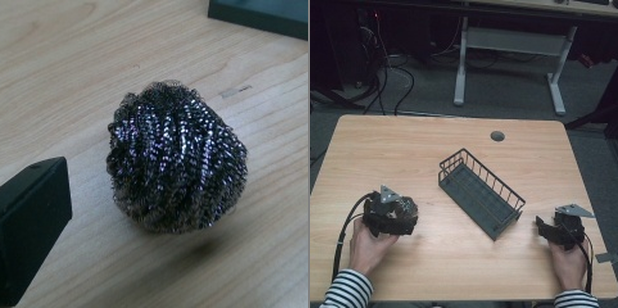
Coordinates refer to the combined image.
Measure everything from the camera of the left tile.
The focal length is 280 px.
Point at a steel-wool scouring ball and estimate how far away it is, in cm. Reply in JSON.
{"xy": [176, 167], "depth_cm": 9.7}
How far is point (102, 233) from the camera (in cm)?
13.2
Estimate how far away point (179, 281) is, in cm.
12.4
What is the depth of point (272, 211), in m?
0.14
